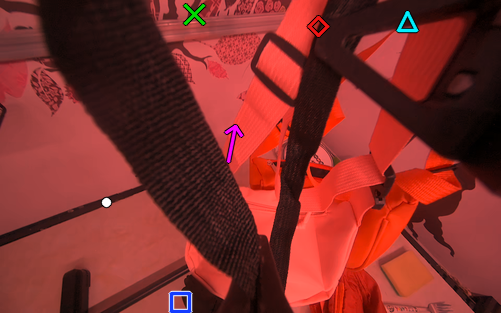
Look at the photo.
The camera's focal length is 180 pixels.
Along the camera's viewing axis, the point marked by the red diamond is 0.103 meters out.
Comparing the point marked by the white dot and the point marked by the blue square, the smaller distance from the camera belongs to the point marked by the blue square.
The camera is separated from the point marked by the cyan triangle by 0.077 meters.
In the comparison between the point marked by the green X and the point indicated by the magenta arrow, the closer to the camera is the point indicated by the magenta arrow.
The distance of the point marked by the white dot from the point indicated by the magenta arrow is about 0.582 meters.
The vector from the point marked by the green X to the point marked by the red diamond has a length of 0.365 meters.
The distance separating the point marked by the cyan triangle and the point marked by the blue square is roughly 0.562 meters.
